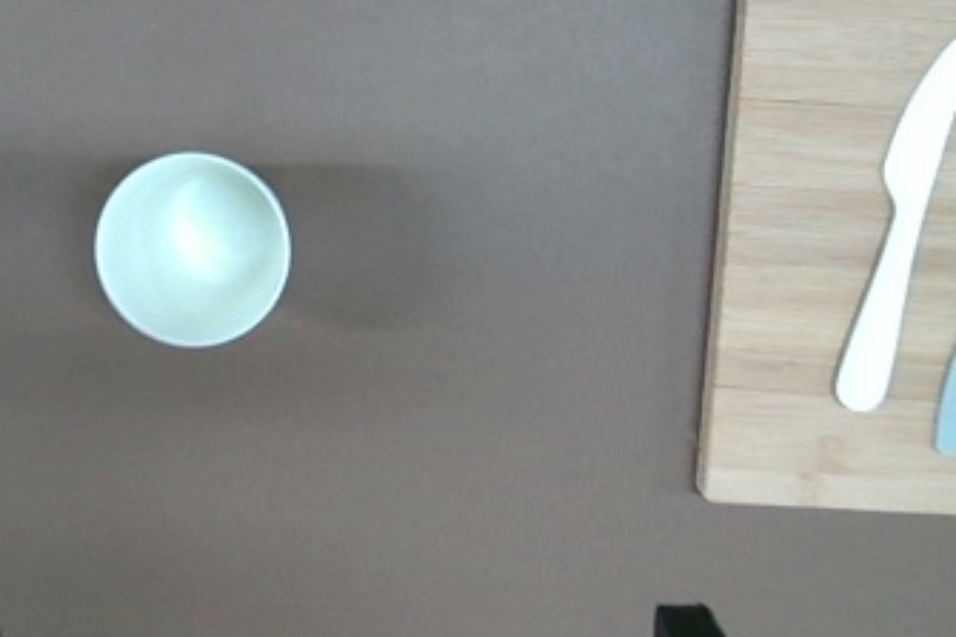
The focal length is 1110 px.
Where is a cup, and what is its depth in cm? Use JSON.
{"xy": [195, 241], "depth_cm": 47.8}
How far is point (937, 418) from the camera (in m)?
0.506
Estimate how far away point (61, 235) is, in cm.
51.3
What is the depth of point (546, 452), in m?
0.522
